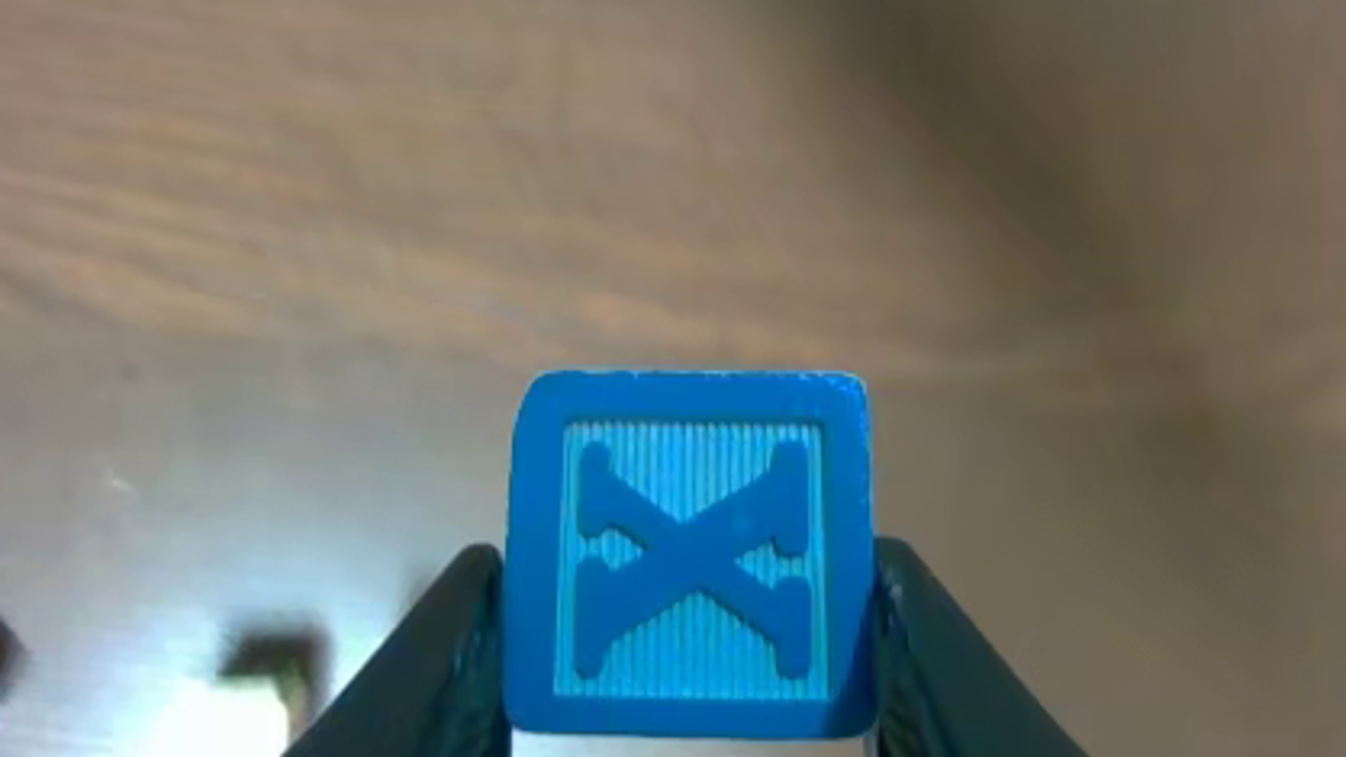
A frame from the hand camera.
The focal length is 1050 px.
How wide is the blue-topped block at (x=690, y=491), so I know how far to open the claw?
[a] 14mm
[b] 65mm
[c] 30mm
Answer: [c] 30mm
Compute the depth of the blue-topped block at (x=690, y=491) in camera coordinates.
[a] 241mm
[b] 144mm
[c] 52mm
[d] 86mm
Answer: [d] 86mm
